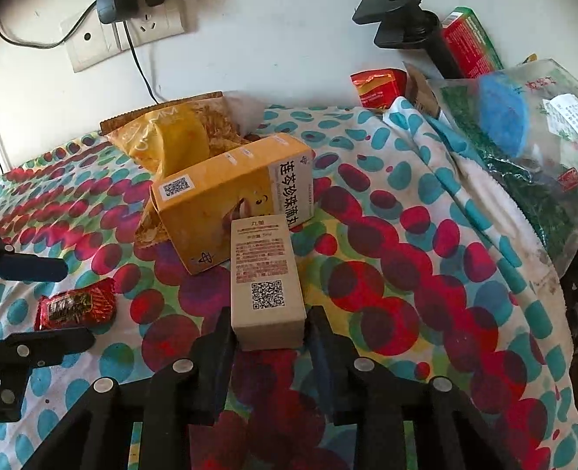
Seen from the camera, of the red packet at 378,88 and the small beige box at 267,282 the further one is the red packet.
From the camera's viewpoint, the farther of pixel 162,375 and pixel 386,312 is pixel 386,312.
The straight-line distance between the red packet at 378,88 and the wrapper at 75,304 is fourteen inches.
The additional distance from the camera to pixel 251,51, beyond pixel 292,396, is six inches.
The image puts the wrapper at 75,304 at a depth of four inches.
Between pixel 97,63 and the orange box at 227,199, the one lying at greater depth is pixel 97,63.
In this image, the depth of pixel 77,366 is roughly four inches.
